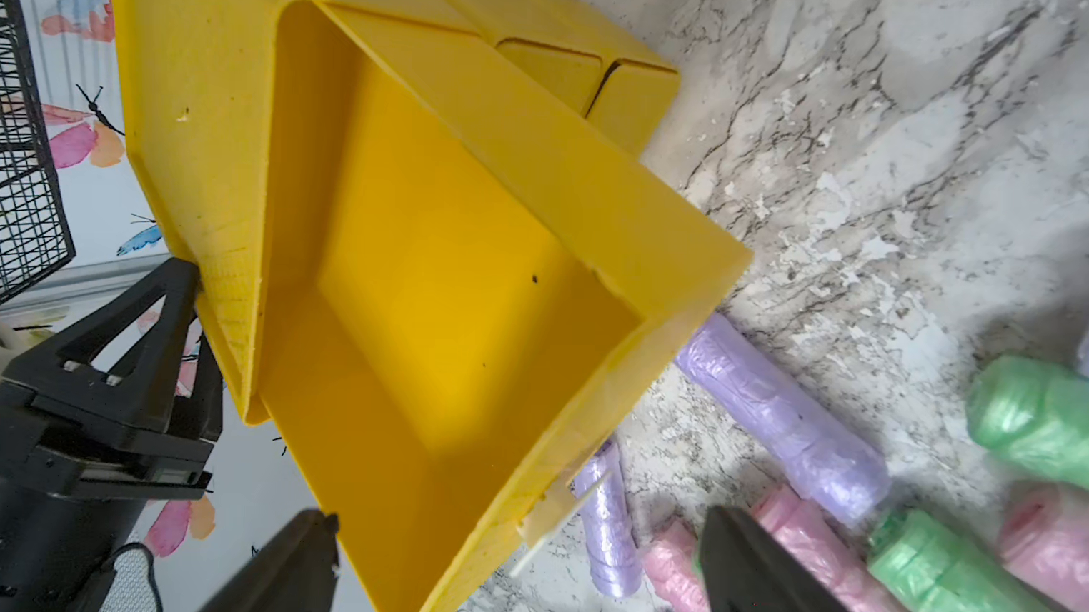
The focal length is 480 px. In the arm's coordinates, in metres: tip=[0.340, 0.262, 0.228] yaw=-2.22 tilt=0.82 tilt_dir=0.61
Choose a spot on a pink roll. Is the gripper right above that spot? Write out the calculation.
Pink roll: pixel (792, 518)
Going straight down, the gripper lands at: (821, 300)
Error right in the image: about 0.006 m (measured in the arm's xy plane; from this camera angle, the point appears left of the landing spot)
Error up in the image: about -0.104 m
Image right, in the arm's axes = (cos(yaw), sin(yaw)) = (cos(-2.22), sin(-2.22)) = (-0.605, -0.797)
Image up, in the arm's axes = (-sin(yaw), cos(yaw)) = (0.797, -0.605)
Move = error right * image right + error up * image up = 0.006 * (-0.605, -0.797) + (-0.104) * (0.797, -0.605) = (-0.087, 0.058) m
Target = tip + move = (0.340, 0.262) + (-0.087, 0.058) = (0.253, 0.320) m
Distance to move = sqrt((-0.087)^2 + 0.058^2) = 0.105 m
Lined up (within 0.02 m)? 0.105 >= 0.02, so no
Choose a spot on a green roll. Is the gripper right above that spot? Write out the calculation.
Green roll: pixel (930, 566)
Going straight down, the gripper lands at: (821, 300)
Error right in the image: about 0.061 m
Error up in the image: about -0.094 m
Image right, in the arm's axes = (cos(yaw), sin(yaw)) = (cos(-2.22), sin(-2.22)) = (-0.605, -0.797)
Image up, in the arm's axes = (-sin(yaw), cos(yaw)) = (0.797, -0.605)
Move = error right * image right + error up * image up = 0.061 * (-0.605, -0.797) + (-0.094) * (0.797, -0.605) = (-0.112, 0.008) m
Target = tip + move = (0.340, 0.262) + (-0.112, 0.008) = (0.228, 0.270) m
Distance to move = sqrt((-0.112)^2 + 0.008^2) = 0.112 m
Lined up (within 0.02 m)? 0.112 >= 0.02, so no
